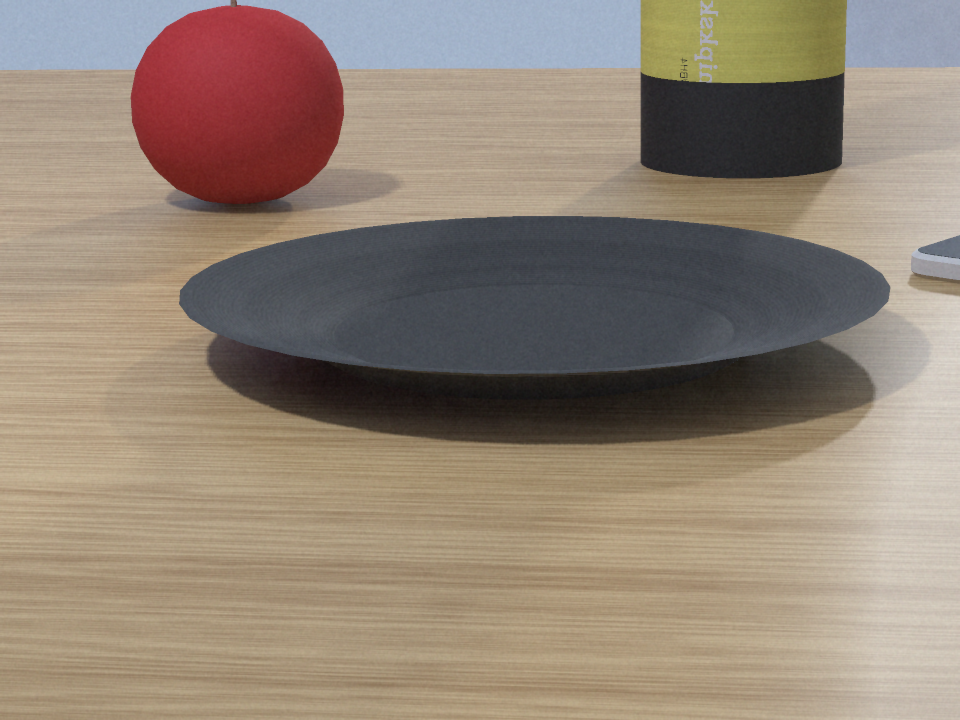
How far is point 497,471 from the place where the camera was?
481 mm

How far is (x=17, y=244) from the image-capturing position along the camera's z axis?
2.462ft

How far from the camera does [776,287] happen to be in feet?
2.01

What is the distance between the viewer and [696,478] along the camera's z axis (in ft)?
1.55

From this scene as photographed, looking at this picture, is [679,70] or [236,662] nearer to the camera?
[236,662]

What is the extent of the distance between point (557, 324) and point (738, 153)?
0.28 metres

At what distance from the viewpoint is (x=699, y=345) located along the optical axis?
575 mm

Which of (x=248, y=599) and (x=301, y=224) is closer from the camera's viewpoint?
(x=248, y=599)

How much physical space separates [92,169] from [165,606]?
0.54 m

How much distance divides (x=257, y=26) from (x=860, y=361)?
12.48 inches

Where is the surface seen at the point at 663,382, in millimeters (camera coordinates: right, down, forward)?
(49, 6, 543)

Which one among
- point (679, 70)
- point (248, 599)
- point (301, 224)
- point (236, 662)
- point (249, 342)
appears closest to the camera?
point (236, 662)

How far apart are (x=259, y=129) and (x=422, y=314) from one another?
192 mm

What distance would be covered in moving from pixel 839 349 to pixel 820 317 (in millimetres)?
23

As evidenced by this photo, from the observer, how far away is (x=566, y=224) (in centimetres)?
68.4

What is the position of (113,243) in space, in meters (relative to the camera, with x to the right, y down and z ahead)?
(-0.134, -0.043, 0.749)

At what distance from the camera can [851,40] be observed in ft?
19.88

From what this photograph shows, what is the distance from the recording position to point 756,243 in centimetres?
65.0

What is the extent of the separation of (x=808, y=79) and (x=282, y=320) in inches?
13.68

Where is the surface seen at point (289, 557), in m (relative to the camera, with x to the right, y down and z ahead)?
(-0.040, 0.041, 0.427)

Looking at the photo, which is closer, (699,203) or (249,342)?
(249,342)

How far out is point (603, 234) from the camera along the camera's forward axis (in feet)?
2.22

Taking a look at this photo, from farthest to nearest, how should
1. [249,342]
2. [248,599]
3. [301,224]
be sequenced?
[301,224], [249,342], [248,599]
